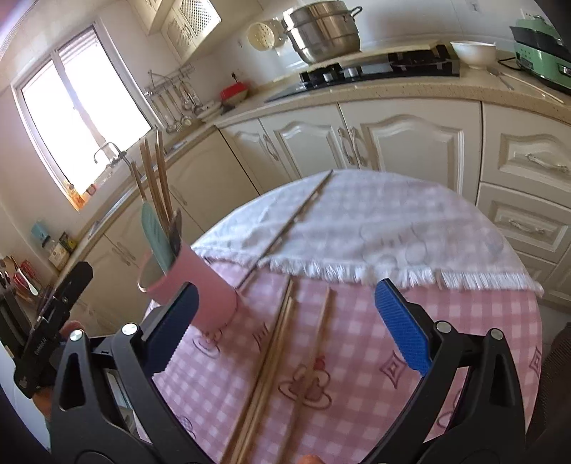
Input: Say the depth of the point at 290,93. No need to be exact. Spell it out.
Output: seventy-six centimetres
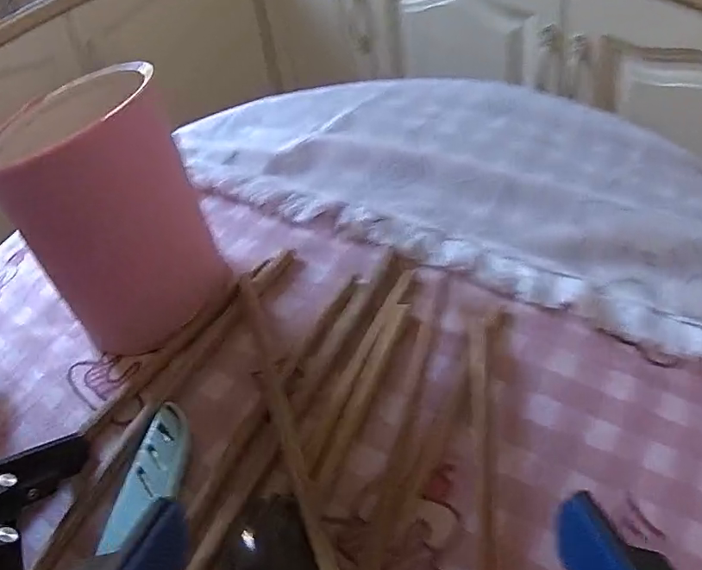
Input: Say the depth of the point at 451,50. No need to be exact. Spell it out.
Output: seventy-eight centimetres
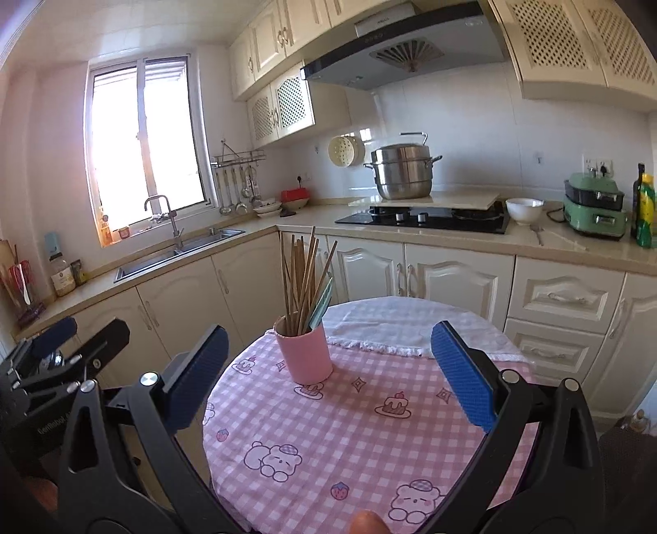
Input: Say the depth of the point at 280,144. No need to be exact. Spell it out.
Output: one hundred eighty-five centimetres
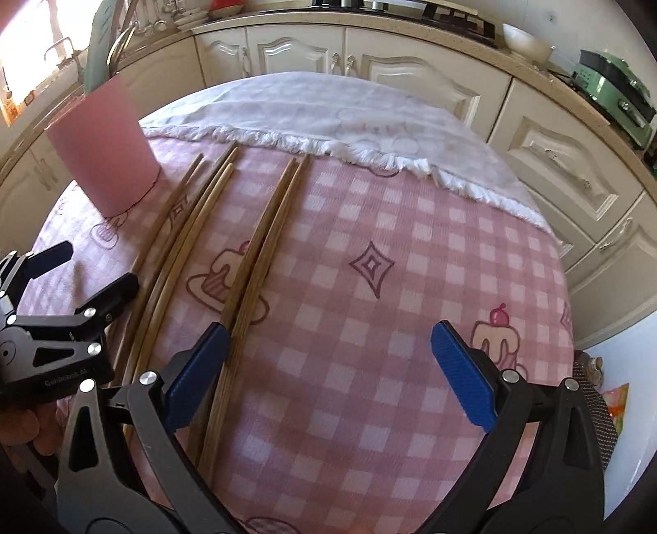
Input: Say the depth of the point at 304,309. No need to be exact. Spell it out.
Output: thirteen centimetres
